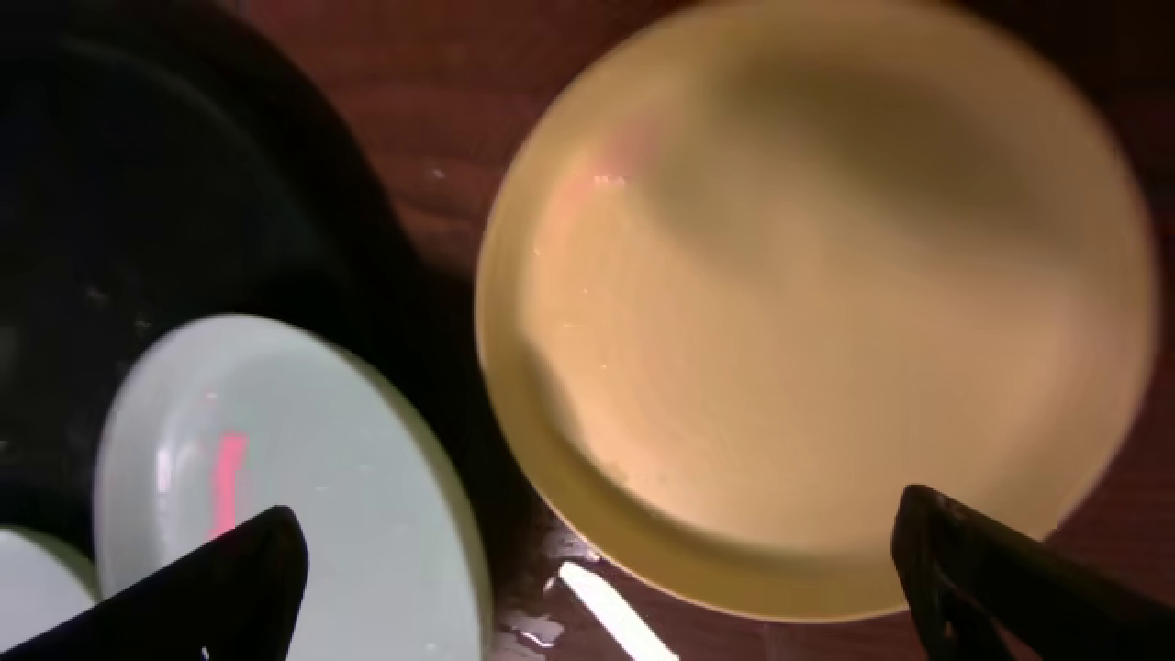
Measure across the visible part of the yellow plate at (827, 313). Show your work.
Actual span ~ 19.4 cm
Opposite edges: (476, 312), (1157, 312)
Span in pixels = 1157 - 476 = 681 px
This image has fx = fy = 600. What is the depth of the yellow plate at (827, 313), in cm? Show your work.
Distance = focal length * actual span / span in pixels = 600 * 19.4 / 681 = 17.1 cm
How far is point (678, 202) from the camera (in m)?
0.192
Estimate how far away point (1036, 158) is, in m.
0.168
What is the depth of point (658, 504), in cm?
20.5
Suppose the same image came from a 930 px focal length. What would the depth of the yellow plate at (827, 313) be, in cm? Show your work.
Distance = focal length * actual span / span in pixels = 930 * 19.4 / 681 = 26.5 cm
